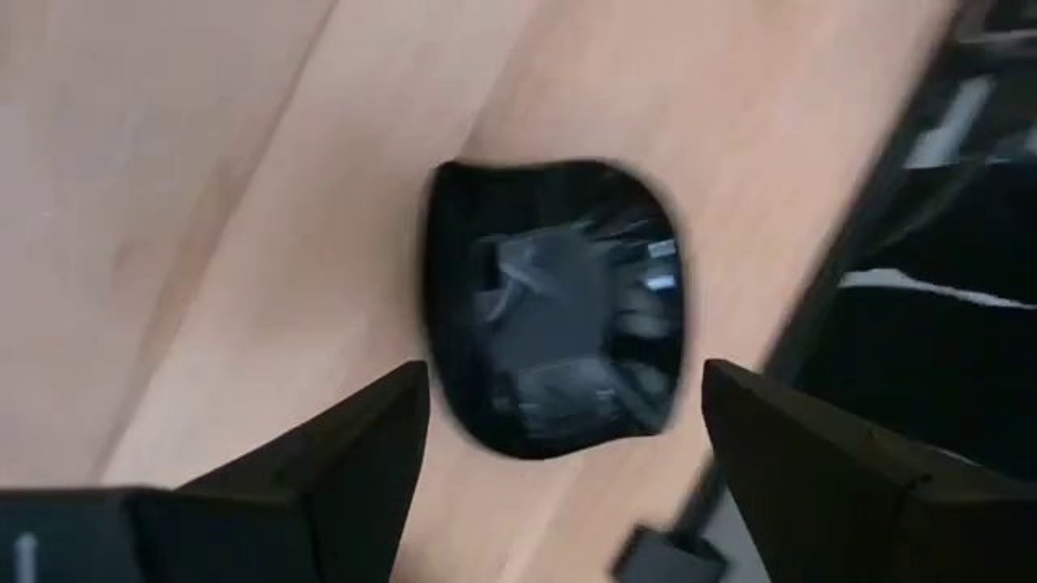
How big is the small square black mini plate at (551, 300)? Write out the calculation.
Real size ≈ 8.7 cm
Edges: (552, 163), (556, 456)
Apparent size = √((556 − 552)² + (456 − 163)²) = 293 px
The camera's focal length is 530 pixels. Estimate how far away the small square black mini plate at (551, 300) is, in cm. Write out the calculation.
Depth = focal length × real size / apparent size = 530 × 8.7 / 293 = 15.7 cm
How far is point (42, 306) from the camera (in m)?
0.13
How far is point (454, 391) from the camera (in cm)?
14.4
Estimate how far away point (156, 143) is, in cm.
12.7
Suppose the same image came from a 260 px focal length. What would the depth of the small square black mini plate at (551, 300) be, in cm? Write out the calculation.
Depth = focal length × real size / apparent size = 260 × 8.7 / 293 = 7.7 cm
